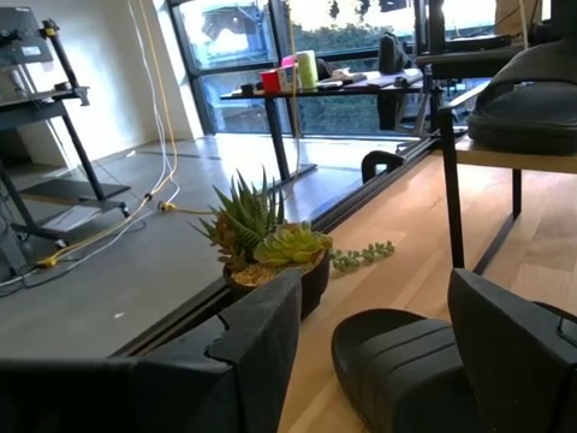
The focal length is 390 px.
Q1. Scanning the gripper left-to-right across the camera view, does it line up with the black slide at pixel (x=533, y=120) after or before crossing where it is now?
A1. After

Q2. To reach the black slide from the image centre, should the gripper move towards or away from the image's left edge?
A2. Away from

